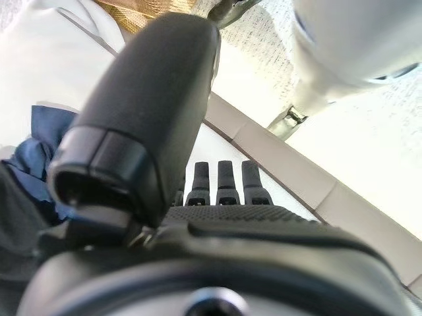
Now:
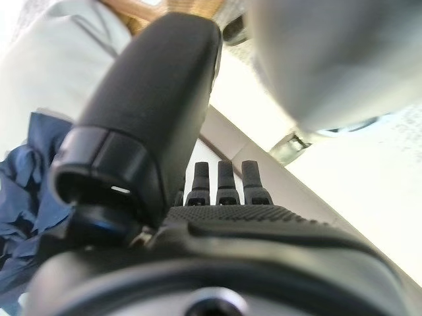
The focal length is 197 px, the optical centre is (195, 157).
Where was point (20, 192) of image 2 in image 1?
[35, 183]
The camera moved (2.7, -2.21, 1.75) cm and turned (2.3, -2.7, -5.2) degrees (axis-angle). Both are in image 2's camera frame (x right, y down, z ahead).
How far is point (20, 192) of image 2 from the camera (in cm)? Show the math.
Match in image 1: (35, 183)
Lens distortion: small
With the camera's turn undone = (35, 183) rotated by (-2.3, 2.7, 5.2) degrees = (47, 176)
Disparity in x = 47 − 20 = 27 px
Pixels from centre = 47 − 195 = -148 px
Depth = (focal length × move right − pixels from centre × move ahead) ÷ disparity = (197 × 2.7 − (-148) × 1.75) ÷ 27 = (531.9 − (-259)) ÷ 27 = 790.9 ÷ 27 = 29.3 cm
